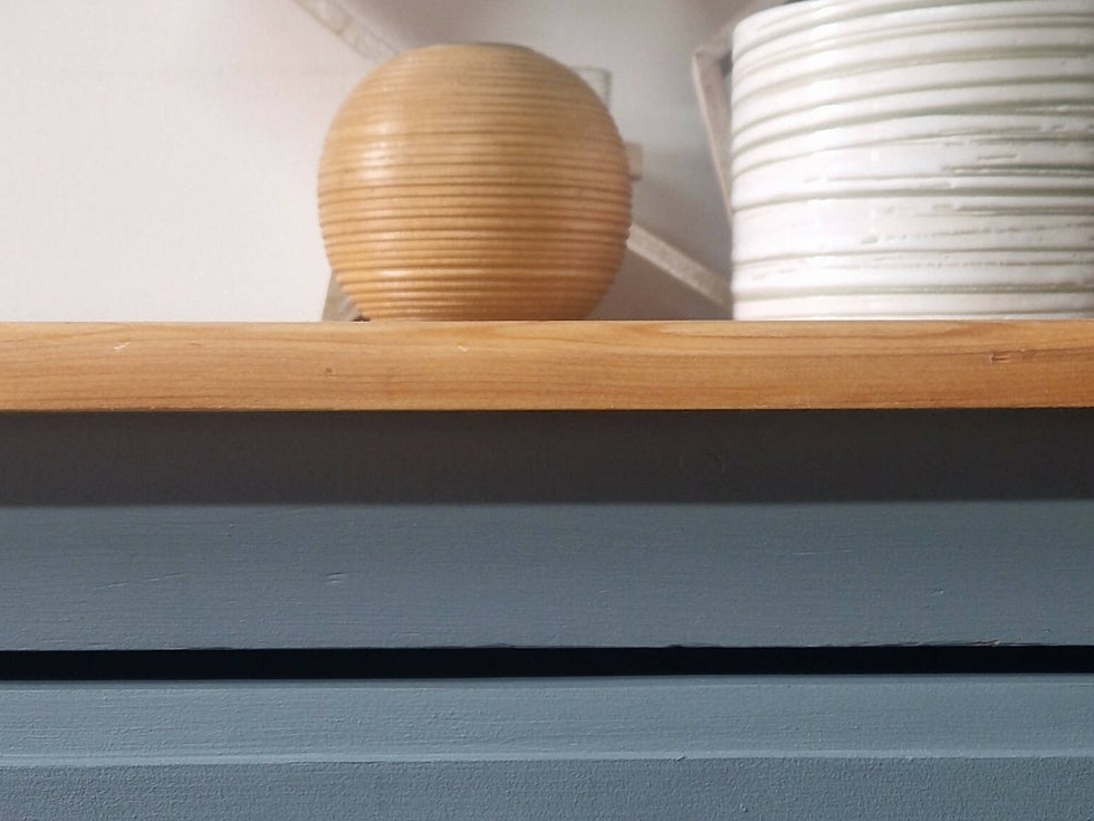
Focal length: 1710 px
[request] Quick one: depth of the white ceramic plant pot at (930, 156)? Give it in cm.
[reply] 44.3
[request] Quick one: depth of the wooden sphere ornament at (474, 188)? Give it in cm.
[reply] 49.3
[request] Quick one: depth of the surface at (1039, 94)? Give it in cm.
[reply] 44.3
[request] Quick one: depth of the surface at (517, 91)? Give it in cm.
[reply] 49.4
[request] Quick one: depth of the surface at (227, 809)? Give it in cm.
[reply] 35.6
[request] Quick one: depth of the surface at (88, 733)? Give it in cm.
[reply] 36.0
